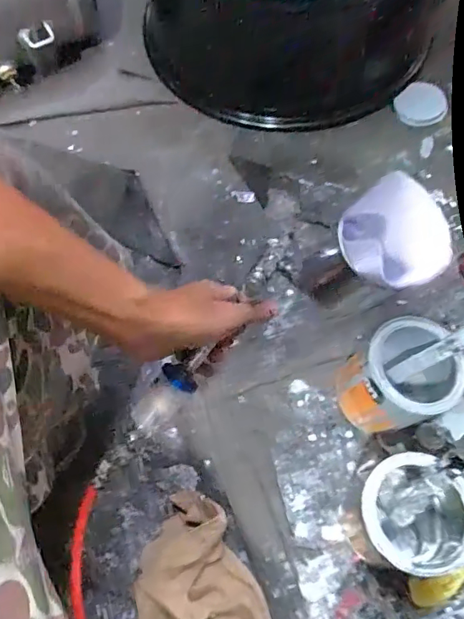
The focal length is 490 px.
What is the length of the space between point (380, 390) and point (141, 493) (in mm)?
322

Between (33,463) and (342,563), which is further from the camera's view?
(342,563)

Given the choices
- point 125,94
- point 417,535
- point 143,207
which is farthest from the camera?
point 125,94

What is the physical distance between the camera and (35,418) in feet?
1.344

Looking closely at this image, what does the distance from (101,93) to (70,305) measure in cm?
68.9

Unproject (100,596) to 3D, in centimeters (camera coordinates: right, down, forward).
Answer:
(-15.4, 33.6, 57.2)

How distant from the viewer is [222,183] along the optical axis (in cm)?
80.1

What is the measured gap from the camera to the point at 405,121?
854mm

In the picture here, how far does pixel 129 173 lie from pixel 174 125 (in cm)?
12.9

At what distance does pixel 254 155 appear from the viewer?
2.749 ft

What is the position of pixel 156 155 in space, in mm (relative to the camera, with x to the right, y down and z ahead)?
(-128, -262, 831)

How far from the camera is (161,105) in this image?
0.877m

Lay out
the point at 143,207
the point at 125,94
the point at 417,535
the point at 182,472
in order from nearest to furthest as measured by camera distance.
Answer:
the point at 417,535 < the point at 182,472 < the point at 143,207 < the point at 125,94

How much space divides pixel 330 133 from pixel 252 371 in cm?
45.9

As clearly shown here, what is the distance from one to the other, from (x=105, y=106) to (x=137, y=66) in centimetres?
11.0

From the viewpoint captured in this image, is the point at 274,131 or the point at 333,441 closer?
the point at 333,441

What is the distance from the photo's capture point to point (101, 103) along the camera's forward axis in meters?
0.878

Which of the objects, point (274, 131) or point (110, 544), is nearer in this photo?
point (110, 544)

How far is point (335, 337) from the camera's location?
0.691m

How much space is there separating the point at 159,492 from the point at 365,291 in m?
0.396

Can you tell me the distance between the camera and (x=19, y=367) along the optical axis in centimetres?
37.9

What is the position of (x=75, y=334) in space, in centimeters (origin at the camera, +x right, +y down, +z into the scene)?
(-14.8, 2.4, 46.3)

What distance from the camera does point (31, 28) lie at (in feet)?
2.612
